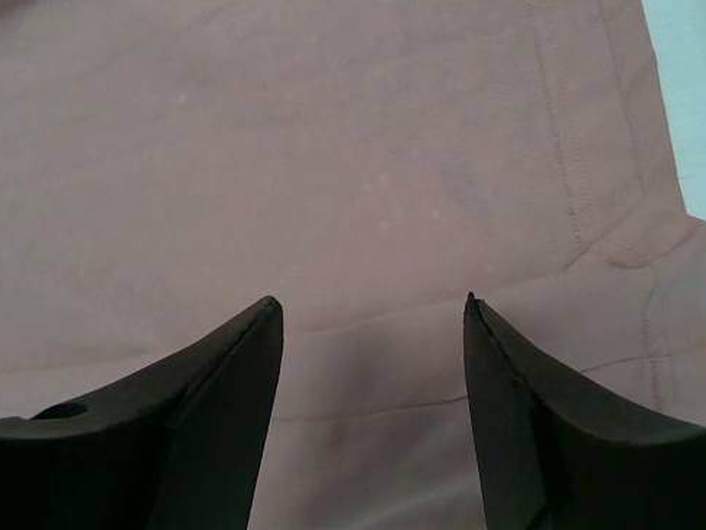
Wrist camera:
Of pixel (87, 444) and pixel (208, 207), the lower depth value goes to pixel (87, 444).
Pixel (55, 292) has a depth from the camera of 8.5 inches.
The estimated depth of pixel (500, 500) from the camera is 3.9 inches.
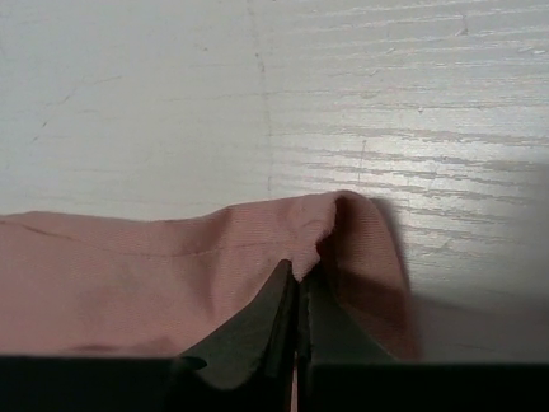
Of pixel (230, 64) and pixel (486, 148), the lower depth value goes to pixel (486, 148).
Pixel (210, 351) has a depth from the camera of 3.2 inches.
The estimated depth of pixel (239, 31) from the camera is 6.5 inches.
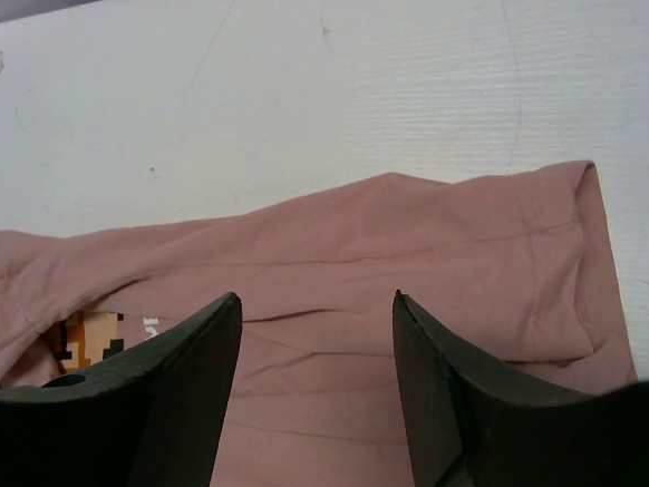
Of pixel (110, 347) and pixel (466, 486), the lower depth value goes to pixel (466, 486).
Pixel (271, 172) has a depth from the camera of 12.4 inches.
The estimated depth of pixel (61, 51) from the camera is 17.0 inches.
